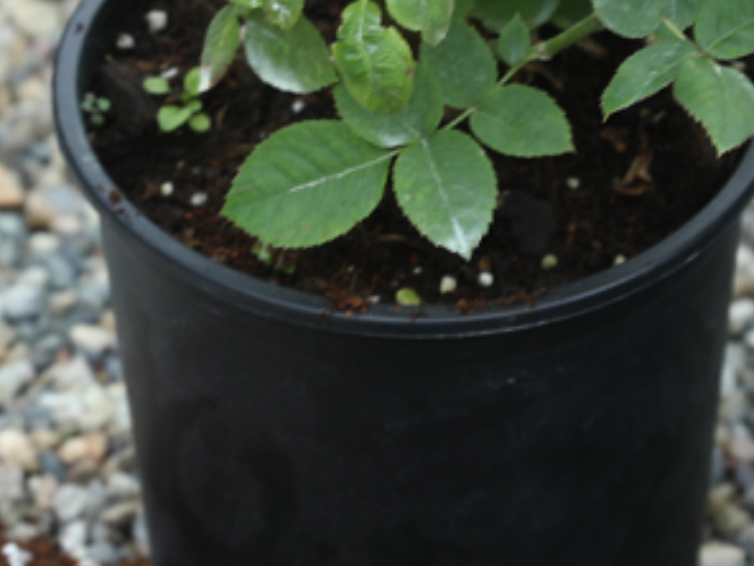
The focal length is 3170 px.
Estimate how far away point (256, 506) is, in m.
0.84
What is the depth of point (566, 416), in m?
0.81
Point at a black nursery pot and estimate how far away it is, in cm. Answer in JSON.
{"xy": [421, 470], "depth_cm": 81.1}
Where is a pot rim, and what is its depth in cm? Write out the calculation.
Position in the image: (388, 312)
Edge pixels: (72, 179), (694, 256)
Size in the image = √((694 − 72)² + (256 − 179)²) = 627 px
Actual size ≈ 15.5 cm
Depth = focal length × actual size ÷ size in the image = 3170 × 15.5 ÷ 627 = 78.4 cm
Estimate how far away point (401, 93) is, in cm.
74.0
